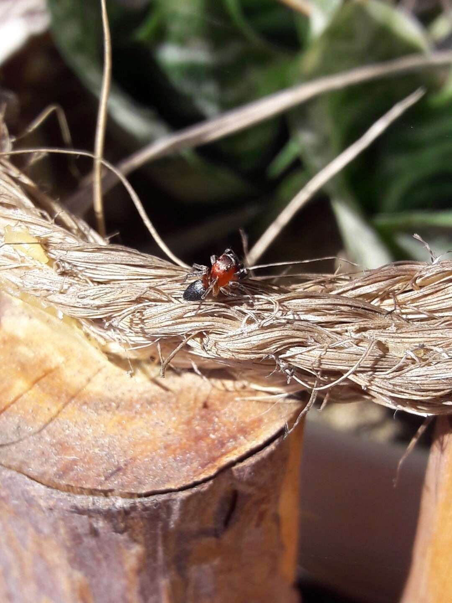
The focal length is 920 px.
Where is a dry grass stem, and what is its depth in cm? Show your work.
Position in the image: (331, 173)
Edge pixels: (247, 258), (421, 88)
Apparent span = √((421 - 247)² + (258 - 88)²) = 243 px
Real span ≈ 2.1 cm
Distance from the camera = focal length × real span / apparent span = 920 × 2.1 / 243 = 8.0 cm
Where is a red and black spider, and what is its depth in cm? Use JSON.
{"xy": [215, 277], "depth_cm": 6.4}
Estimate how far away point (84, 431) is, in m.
0.066
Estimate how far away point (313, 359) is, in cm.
6.2
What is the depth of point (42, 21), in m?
0.094
